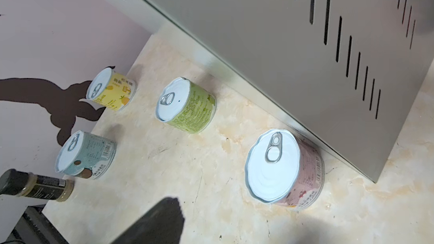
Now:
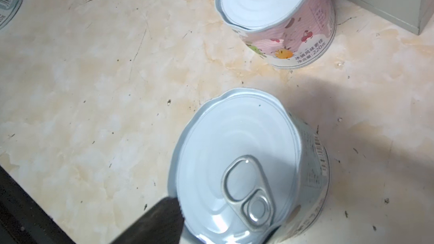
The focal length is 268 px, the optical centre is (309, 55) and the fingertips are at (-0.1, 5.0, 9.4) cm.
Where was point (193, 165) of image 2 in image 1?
out of view
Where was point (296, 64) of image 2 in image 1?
[300, 208]
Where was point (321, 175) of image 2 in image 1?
out of view
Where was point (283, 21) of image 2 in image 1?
[284, 195]
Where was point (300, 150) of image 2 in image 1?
out of view
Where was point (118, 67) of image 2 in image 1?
[184, 208]
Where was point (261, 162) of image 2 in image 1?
out of view
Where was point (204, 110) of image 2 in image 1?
out of view
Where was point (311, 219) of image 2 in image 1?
out of view
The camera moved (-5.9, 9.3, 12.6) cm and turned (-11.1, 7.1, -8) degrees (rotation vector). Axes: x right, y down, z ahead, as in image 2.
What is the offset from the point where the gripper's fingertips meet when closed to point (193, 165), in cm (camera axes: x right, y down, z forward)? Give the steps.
In image 1: out of view, so can't triangulate
Depth by eye ~ 14.1 cm
Right of the camera ~ -6.1 cm
Down from the camera ~ 5.5 cm
From the fingertips = (right, down, depth) - fingertips = (-6.1, 5.5, 14.1) - (-0.1, 5.0, 9.4) = (-6.0, 0.5, 4.7) cm
Would the fingertips close on that exact spot? no
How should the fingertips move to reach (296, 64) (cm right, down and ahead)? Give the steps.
In image 1: (300, 208)
Lens distortion: small, but non-square pixels can throw off triangulation
Depth by eye ~ 20.8 cm
Right of the camera = (x - centre x) * depth / focal length = (296 - 309) * 20.8 / 268 = -1.0 cm
Down from the camera = (y - centre y) * depth / focal length = (64 - 55) * 20.8 / 268 = 0.7 cm
From the fingertips = (right, down, depth) - fingertips = (-1.0, 0.7, 20.8) - (-0.1, 5.0, 9.4) = (-0.9, -4.3, 11.4) cm
Would the fingertips close on that exact spot? no
